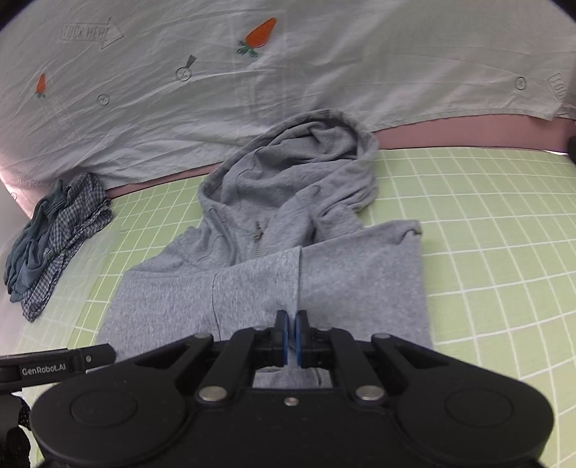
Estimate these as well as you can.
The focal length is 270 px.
What is the distance between the camera and the spot at (446, 265) in cm? Return JSON.
=> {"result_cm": 23.3}
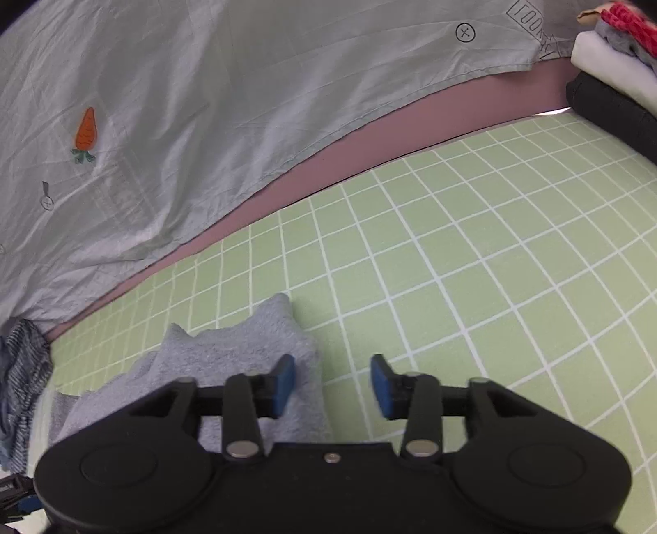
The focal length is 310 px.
What is the distance between the camera and the spot at (113, 309) in cm? Return JSON.
=> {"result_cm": 37.0}
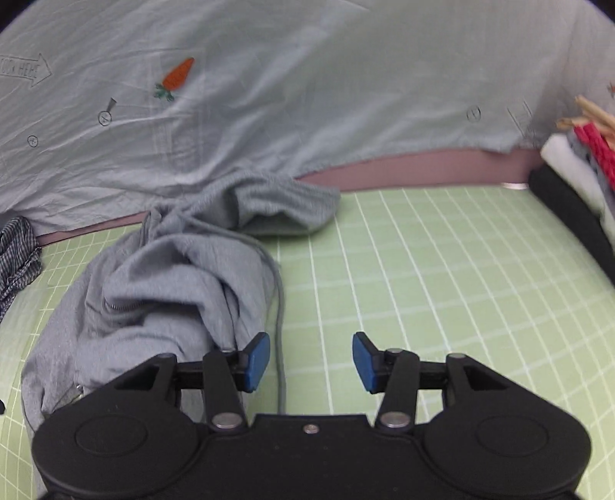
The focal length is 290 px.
What is the distance between the camera and the spot at (144, 380) in cm? Return JSON.
=> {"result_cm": 7.3}
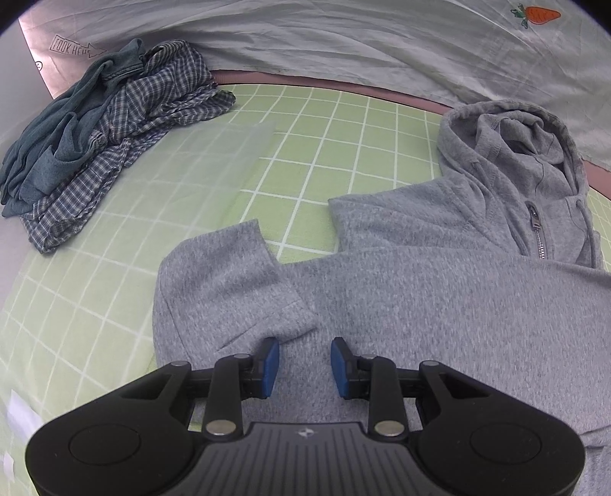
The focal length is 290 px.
What is the distance between the camera and the spot at (195, 97) in cm? Return JSON.
=> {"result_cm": 30.0}
